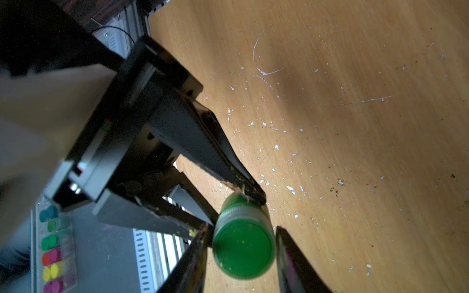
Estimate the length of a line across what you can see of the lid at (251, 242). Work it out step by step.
Actual size: about 3.1 cm
Edge pixels: (213, 242), (274, 242)
Apparent size = 274 - 213 = 61 px
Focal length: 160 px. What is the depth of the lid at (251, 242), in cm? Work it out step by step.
Distance from the camera = focal length * actual size / apparent size = 160 * 3.1 / 61 = 8.1 cm
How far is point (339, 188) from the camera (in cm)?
26.7
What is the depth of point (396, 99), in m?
0.26
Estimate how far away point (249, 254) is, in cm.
8.2
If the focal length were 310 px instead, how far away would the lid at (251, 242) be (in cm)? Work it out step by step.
Distance from the camera = focal length * actual size / apparent size = 310 * 3.1 / 61 = 15.8 cm
